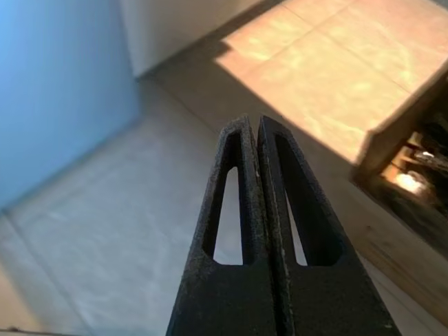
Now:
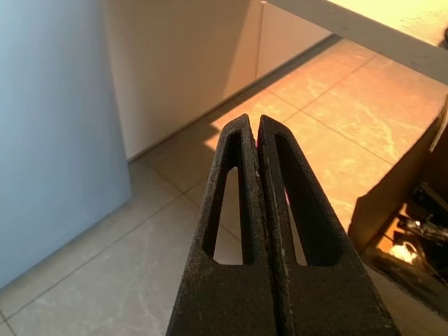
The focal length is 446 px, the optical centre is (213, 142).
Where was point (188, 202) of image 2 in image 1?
[199, 123]
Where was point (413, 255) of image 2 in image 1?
[417, 184]
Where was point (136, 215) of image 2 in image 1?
[144, 134]
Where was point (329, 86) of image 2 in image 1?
[349, 3]
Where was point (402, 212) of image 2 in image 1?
[411, 141]
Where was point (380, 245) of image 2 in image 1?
[385, 173]
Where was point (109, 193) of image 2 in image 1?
[117, 111]
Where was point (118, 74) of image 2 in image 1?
out of view
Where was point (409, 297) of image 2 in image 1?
[410, 230]
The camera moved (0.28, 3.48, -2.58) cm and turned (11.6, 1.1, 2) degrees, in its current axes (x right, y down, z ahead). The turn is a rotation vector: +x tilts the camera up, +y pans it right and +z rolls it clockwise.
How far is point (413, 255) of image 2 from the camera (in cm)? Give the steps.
Same point in image 1: (417, 184)
Lens distortion: small
With the camera's turn undone = (417, 184) rotated by (-11.6, -1.1, -2) degrees = (417, 270)
Shift in y = 270 - 255 = 15 px
Pixels from centre = 270 - 142 = 128 px
Depth = (focal length × move down - pixels from centre × move ahead) / shift = (446 × 3.48 - 128 × (-2.58)) / 15 = (1552.08 - (-330.24)) / 15 = 1882.32 / 15 = 125.5 cm
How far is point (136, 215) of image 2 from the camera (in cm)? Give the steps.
Same point in image 1: (144, 134)
Lens distortion: small
With the camera's turn undone = (144, 134) rotated by (-11.6, -1.1, -2) degrees = (135, 228)
Shift in y = 228 - 215 = 13 px
Pixels from centre = 228 - 142 = 86 px
Depth = (focal length × move down - pixels from centre × move ahead) / shift = (446 × 3.48 - 86 × (-2.58)) / 13 = (1552.08 - (-221.88)) / 13 = 1773.96 / 13 = 136.5 cm
